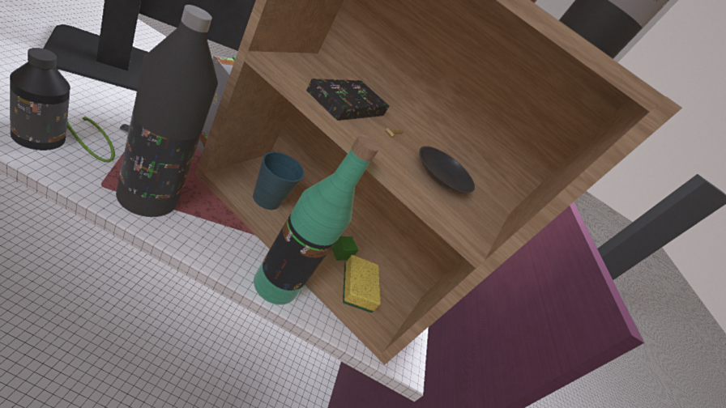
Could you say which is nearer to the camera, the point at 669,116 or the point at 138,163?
the point at 669,116

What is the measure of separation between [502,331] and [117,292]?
1151mm

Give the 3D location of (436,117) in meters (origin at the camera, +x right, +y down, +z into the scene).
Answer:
(0.121, -0.143, 0.632)

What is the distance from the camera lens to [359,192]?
751 mm

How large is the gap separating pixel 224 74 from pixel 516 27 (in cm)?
47.0

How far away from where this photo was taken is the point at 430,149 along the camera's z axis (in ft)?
1.984

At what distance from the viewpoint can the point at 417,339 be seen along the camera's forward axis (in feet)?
2.285

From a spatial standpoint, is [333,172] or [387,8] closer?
[387,8]

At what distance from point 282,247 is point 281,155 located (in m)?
0.231

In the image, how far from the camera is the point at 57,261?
118.0 cm

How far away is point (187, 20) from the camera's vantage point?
17.26 inches

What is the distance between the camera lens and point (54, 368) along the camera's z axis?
3.260 feet

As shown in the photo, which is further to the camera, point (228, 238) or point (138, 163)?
point (228, 238)

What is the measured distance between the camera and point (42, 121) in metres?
0.546

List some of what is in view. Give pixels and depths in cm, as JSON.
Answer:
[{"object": "monitor", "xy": [121, 31], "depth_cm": 74.6}, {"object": "sponge", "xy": [361, 284], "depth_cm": 65.3}, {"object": "bottle", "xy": [168, 117], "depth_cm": 48.2}, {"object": "cup", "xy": [273, 185], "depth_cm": 66.4}]

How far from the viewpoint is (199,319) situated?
1.279 m

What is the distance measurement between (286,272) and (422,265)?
0.290 meters

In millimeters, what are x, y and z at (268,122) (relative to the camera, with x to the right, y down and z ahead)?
(-182, -157, 739)
